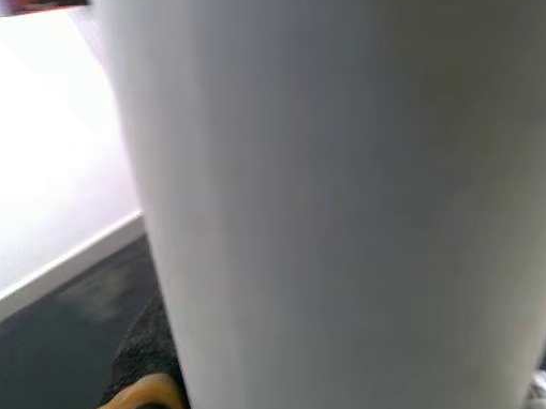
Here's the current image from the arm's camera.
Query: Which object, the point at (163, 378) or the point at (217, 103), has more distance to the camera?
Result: The point at (163, 378)
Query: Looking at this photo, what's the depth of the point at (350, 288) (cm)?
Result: 5.0cm
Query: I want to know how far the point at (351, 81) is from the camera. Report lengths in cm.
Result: 3.7cm
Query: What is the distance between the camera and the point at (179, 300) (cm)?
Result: 6.5cm
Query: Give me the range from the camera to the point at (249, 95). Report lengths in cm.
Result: 4.1cm
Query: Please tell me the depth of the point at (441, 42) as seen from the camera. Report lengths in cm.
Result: 3.6cm
